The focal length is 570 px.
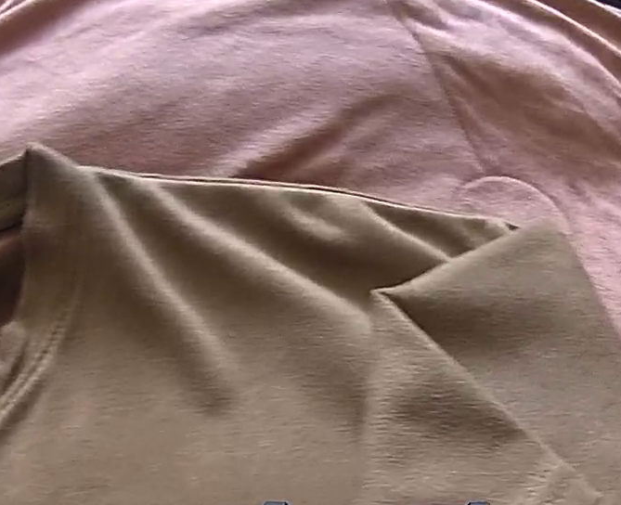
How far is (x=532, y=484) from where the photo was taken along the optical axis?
0.13m

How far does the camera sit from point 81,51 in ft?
0.81

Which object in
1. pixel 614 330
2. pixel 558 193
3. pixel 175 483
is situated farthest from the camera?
pixel 558 193

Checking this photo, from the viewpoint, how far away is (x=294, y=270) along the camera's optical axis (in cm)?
19.7

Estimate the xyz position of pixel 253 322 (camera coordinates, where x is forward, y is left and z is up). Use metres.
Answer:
(0.183, 0.018, -0.022)

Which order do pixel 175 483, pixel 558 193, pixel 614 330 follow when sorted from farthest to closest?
1. pixel 558 193
2. pixel 614 330
3. pixel 175 483

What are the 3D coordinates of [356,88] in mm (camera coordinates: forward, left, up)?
(248, -19, 74)

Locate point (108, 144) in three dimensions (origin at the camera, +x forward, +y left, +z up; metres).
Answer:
(0.215, 0.080, 0.045)

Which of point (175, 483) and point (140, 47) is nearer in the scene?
point (175, 483)

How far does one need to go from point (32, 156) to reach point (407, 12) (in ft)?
0.64

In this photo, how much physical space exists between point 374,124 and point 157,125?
0.297 ft

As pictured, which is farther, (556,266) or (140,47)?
(140,47)

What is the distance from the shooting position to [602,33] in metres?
0.29

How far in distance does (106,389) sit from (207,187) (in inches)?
3.16

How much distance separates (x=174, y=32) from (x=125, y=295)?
139 mm

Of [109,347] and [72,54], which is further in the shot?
[72,54]

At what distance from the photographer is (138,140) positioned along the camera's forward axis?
21.9cm

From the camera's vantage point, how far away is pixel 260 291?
0.19 metres

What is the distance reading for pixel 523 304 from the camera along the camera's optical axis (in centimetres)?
18.6

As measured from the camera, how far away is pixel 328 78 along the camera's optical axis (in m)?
0.25

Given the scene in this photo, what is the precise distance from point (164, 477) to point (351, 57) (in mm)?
197

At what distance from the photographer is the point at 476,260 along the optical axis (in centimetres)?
19.3

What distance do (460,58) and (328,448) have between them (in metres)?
0.20
